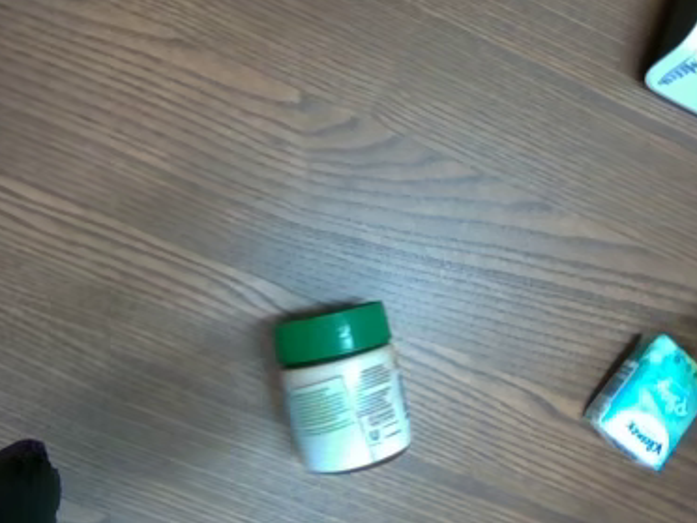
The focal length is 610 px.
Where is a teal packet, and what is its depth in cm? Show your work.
Position in the image: (647, 403)
Endpoints: (618, 445), (688, 357)
Size in the image = √((688 − 618)² + (445 − 357)²) = 112 px
True size ≈ 7.4 cm
Distance from the camera = focal length × true size ÷ size in the image = 610 × 7.4 ÷ 112 = 40.3 cm
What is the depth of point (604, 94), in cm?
43.8
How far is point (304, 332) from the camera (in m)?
0.336
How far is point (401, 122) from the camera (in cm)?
40.8
